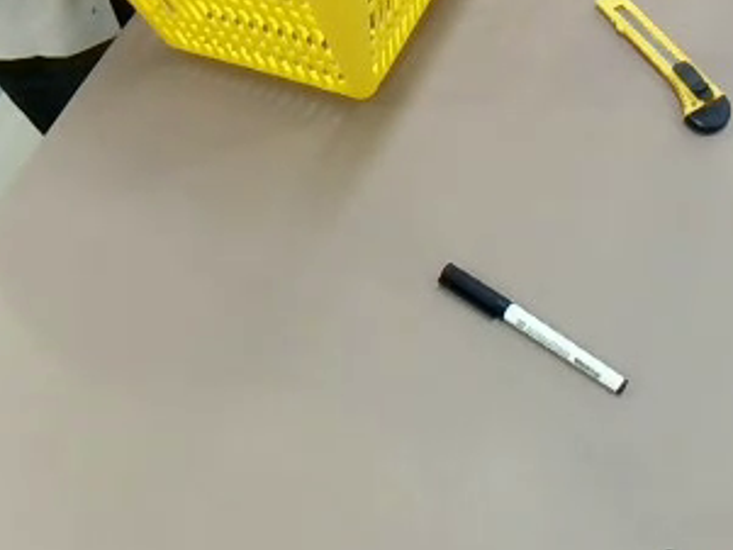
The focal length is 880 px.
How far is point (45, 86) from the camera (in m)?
0.88
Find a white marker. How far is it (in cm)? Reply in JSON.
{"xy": [459, 281], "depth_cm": 55.7}
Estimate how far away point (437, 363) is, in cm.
54.9
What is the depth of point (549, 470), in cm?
51.2
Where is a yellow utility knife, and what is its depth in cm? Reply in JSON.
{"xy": [707, 110], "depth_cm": 57.8}
